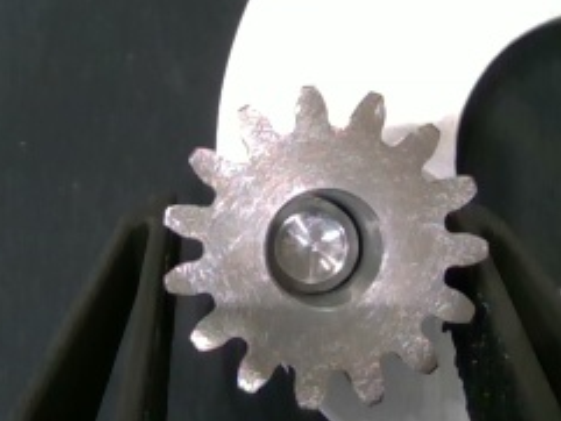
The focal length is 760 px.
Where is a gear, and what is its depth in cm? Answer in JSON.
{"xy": [329, 245], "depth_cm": 10.6}
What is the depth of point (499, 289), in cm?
9.8
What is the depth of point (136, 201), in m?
0.148
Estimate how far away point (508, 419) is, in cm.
8.9
